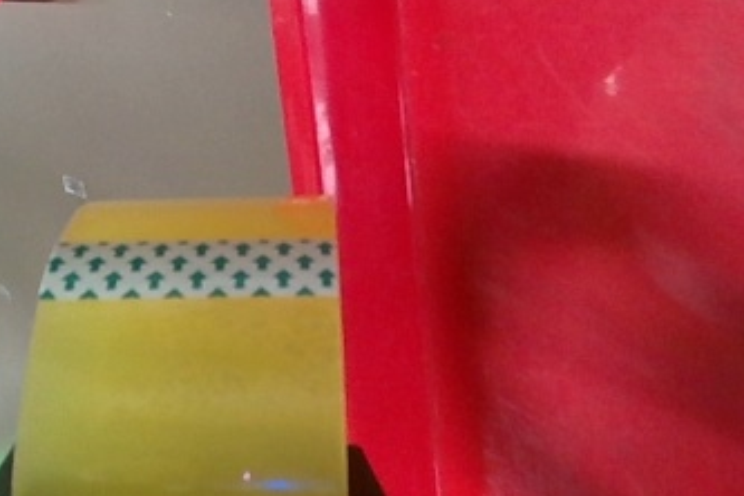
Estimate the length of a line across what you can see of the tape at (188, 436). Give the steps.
Physical size ~ 4.3 cm
Opposite edges: (16, 451), (345, 451)
Size in pixels = 345 - 16 = 329 px
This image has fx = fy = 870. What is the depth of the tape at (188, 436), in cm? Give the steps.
Depth = focal length * physical size / size in pixels = 870 * 4.3 / 329 = 11.4 cm
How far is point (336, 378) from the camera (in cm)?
11.5
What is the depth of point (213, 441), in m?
0.11
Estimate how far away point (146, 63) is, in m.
0.40
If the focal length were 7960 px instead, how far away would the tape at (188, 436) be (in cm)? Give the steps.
Depth = focal length * physical size / size in pixels = 7960 * 4.3 / 329 = 104.0 cm
